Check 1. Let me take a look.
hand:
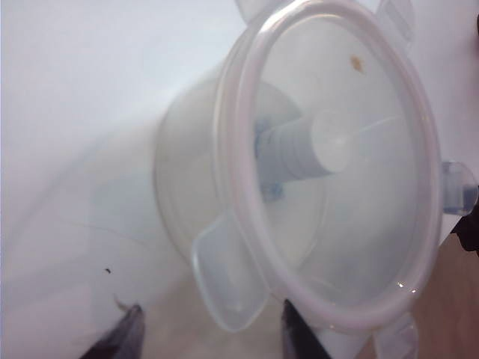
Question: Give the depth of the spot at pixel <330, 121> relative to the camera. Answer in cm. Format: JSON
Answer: {"estimate_cm": 17.1}

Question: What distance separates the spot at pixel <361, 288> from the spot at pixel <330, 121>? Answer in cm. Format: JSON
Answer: {"estimate_cm": 9.6}

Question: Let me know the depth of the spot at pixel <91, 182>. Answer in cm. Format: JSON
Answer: {"estimate_cm": 16.2}

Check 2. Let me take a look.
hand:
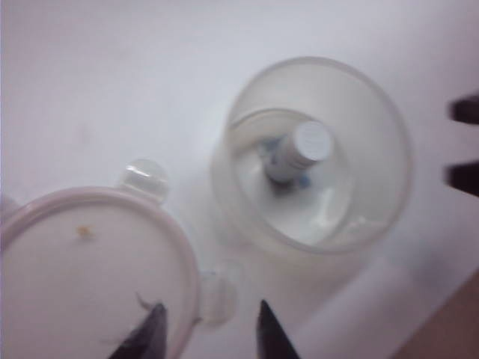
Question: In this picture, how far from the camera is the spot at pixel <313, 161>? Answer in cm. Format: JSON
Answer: {"estimate_cm": 25.8}

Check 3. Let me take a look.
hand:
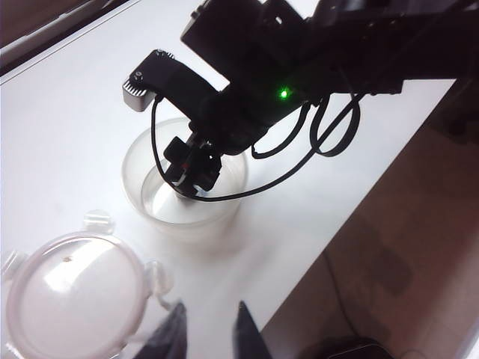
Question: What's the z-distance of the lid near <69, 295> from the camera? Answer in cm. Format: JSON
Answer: {"estimate_cm": 41.3}

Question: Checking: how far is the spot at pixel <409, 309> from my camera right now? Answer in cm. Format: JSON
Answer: {"estimate_cm": 113.4}

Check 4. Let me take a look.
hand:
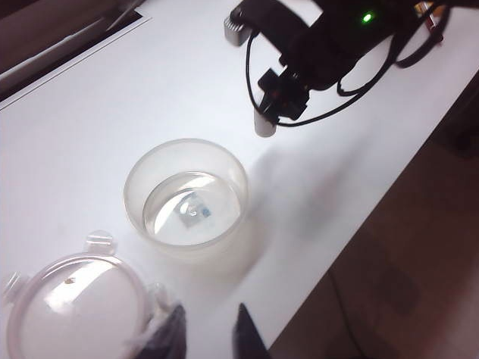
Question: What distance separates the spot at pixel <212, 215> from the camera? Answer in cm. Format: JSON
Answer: {"estimate_cm": 49.3}

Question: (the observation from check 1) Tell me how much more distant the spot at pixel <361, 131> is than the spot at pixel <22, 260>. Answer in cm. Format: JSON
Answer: {"estimate_cm": 8.9}

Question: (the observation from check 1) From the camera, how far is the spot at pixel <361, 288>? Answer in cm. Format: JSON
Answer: {"estimate_cm": 19.3}

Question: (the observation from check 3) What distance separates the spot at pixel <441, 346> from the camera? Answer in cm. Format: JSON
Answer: {"estimate_cm": 108.7}

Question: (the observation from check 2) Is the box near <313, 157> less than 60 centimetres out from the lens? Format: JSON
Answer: {"estimate": true}

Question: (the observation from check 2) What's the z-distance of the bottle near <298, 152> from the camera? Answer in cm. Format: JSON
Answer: {"estimate_cm": 25.6}

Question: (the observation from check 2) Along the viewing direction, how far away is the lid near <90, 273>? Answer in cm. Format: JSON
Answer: {"estimate_cm": 25.0}

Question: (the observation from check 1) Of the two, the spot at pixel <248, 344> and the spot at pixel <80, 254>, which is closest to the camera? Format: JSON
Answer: {"estimate": "spot at pixel <80, 254>"}

